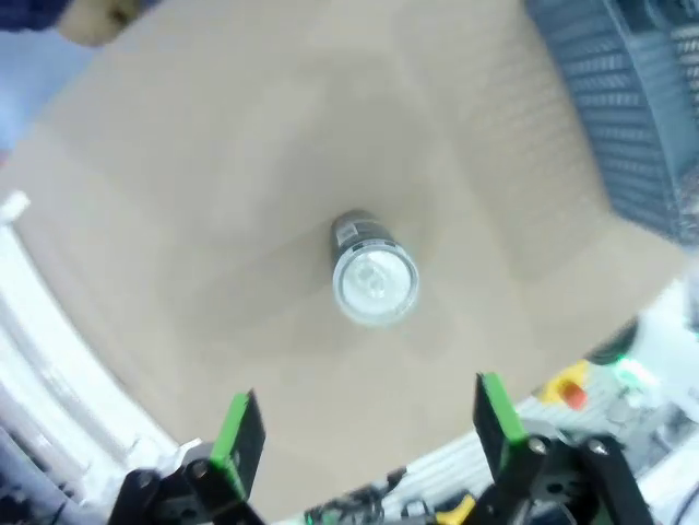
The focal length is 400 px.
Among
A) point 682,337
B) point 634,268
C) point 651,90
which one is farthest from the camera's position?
point 682,337

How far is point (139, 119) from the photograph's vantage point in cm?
32.4

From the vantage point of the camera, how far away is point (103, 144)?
0.327 m

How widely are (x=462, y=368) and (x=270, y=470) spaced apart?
27.3cm

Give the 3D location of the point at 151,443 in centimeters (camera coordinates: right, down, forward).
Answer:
(-25.0, 22.0, 42.3)

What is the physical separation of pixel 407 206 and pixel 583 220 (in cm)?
21.1

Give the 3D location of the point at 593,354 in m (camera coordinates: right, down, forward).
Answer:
(0.419, 0.148, 0.583)

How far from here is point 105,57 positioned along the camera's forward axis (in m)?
0.300

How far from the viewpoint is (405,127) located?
351mm

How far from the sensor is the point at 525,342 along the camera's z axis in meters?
0.436

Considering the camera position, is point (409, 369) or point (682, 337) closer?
point (409, 369)

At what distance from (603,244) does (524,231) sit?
4.66 inches

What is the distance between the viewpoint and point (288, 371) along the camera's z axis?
41.7 cm

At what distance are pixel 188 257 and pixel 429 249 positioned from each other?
0.788 feet

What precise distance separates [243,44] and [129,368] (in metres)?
0.365

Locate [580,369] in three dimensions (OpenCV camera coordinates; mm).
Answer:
(371, 162, 552)

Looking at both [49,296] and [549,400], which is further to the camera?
[549,400]

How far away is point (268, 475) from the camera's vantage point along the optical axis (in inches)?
18.03

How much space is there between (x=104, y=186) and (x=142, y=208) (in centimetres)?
5.0

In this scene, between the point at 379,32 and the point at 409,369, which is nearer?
the point at 379,32

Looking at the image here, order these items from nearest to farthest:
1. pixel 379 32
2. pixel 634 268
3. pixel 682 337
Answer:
pixel 379 32 < pixel 634 268 < pixel 682 337

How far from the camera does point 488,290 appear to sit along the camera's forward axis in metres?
0.410

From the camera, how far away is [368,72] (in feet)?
1.089
